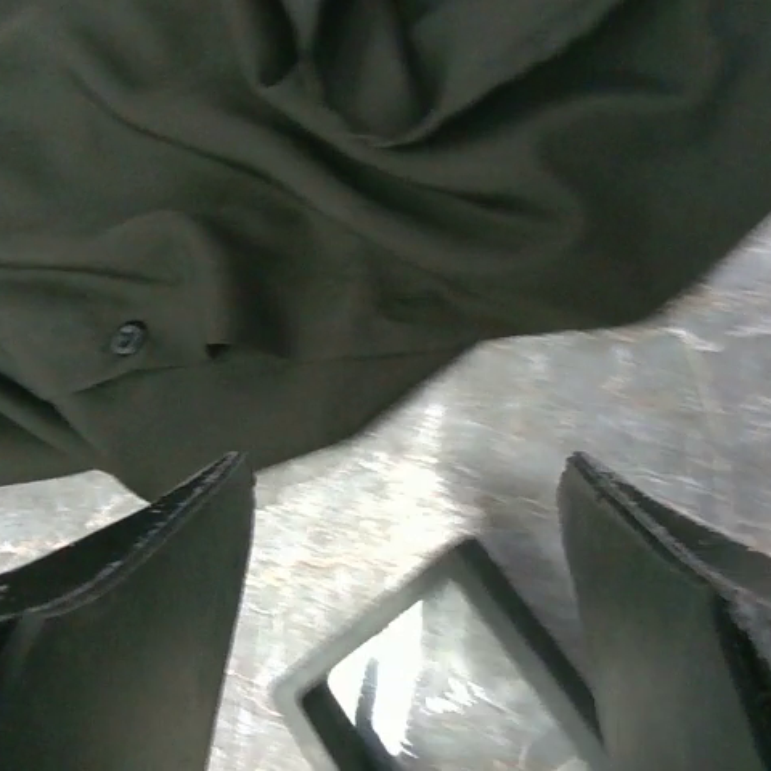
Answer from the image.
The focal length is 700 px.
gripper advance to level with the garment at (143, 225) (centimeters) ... 9.3
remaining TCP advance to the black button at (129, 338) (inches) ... 3.0
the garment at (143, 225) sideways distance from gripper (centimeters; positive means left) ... 8.2
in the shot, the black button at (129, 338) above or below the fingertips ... above
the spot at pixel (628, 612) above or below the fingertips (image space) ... below
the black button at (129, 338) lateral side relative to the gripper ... left
